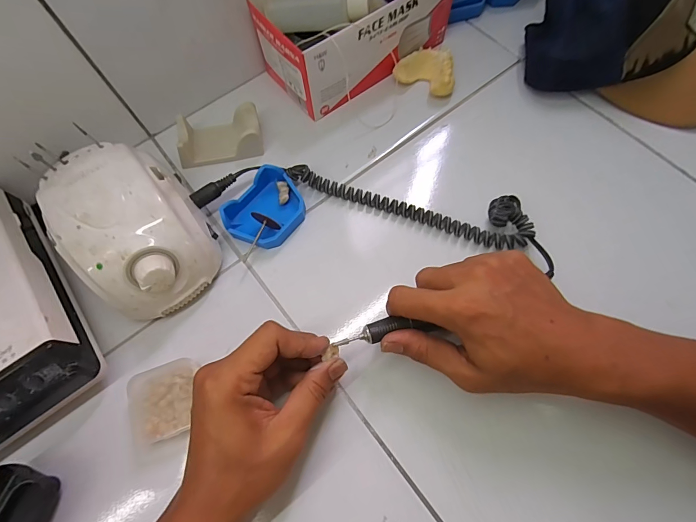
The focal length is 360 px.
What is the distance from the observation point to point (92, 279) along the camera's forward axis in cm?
28.0

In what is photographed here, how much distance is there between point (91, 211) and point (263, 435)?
0.709 feet

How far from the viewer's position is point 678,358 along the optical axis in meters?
0.23

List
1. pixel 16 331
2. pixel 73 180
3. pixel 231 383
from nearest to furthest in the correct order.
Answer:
pixel 231 383 → pixel 16 331 → pixel 73 180

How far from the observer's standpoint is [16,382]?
0.25 m

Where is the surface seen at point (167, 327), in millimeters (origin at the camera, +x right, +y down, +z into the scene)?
(-163, 60, 321)

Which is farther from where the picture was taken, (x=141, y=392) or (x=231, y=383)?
(x=141, y=392)

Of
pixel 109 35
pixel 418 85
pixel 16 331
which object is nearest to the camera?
pixel 16 331

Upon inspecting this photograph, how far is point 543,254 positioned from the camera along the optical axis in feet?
1.06

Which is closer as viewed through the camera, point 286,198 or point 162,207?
point 162,207

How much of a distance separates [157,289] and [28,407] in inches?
4.82

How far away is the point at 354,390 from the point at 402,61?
1.184ft

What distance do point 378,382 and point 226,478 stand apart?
13.3 centimetres

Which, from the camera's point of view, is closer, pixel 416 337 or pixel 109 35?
pixel 416 337

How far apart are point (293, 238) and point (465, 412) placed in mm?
220

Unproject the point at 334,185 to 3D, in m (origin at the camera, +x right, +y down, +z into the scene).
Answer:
(-0.014, -0.077, 0.362)

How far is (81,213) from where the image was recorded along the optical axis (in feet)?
0.91

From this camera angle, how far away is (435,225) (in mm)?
345

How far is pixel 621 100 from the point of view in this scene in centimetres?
39.7

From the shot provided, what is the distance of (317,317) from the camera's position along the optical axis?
32.8 centimetres

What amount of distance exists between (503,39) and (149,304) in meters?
0.50

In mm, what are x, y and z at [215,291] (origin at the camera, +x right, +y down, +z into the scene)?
(-126, 29, 337)

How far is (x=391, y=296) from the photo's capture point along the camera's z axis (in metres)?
0.27
